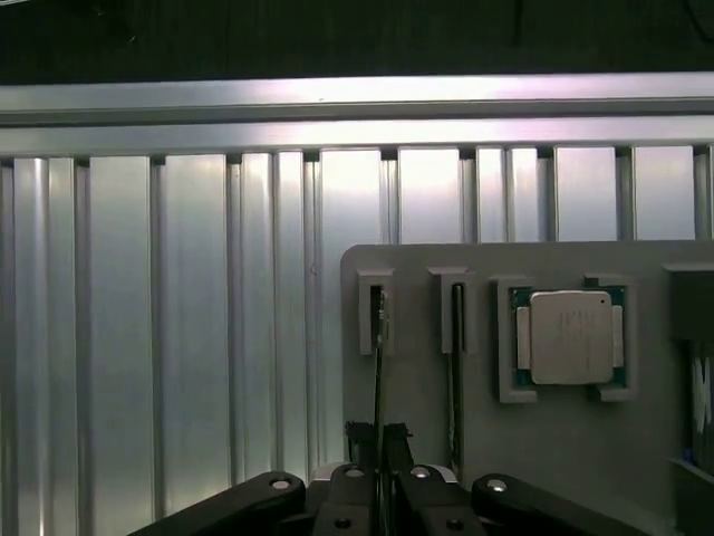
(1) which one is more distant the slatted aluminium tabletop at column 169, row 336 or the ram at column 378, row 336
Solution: the slatted aluminium tabletop
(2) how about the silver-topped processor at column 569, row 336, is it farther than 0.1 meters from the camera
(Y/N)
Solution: Y
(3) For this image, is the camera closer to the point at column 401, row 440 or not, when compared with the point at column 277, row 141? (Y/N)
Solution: Y
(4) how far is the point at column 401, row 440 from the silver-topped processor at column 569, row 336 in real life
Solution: roughly 0.103 meters
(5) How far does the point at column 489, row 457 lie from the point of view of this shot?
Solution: roughly 0.210 meters
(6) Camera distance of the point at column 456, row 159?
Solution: roughly 0.224 meters
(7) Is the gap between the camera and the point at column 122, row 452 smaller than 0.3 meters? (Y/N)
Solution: Y
